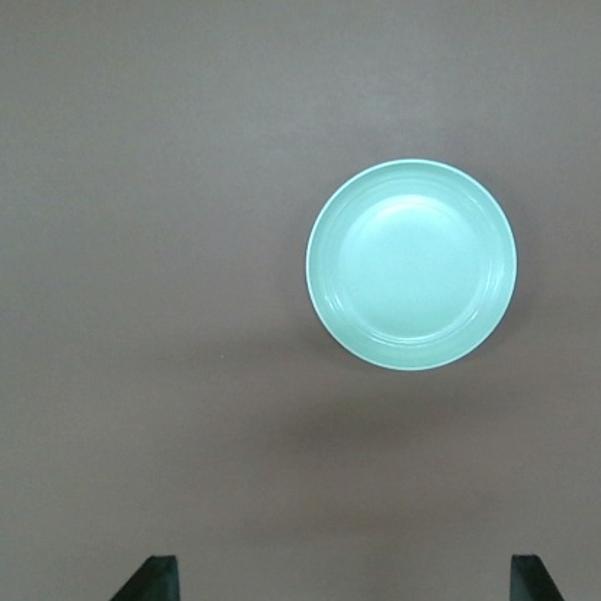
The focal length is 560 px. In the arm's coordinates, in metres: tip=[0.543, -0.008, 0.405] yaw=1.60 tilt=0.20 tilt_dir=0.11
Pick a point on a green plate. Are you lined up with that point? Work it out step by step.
Green plate: pixel (411, 266)
Spot straight below the gripper: (363, 302)
Offset right in the picture ≈ 0.048 m
Offset up in the picture ≈ 0.035 m
Picture right, in the arm's axes = (cos(yaw), sin(yaw)) = (cos(1.60), sin(1.60)) = (-0.029, 1.000)
Picture up, in the arm's axes = (-sin(yaw), cos(yaw)) = (-1.000, -0.029)
Move = offset right × picture right + offset up × picture up = 0.048 × (-0.029, 1.000) + 0.035 × (-1.000, -0.029) = (-0.036, 0.047) m
Target = tip + move = (0.543, -0.008) + (-0.036, 0.047) = (0.507, 0.039) m
Length of the move = √((-0.036)² + 0.047²) = 0.059 m
Lined up (within 0.02 m)? 0.059 ≥ 0.02, so no
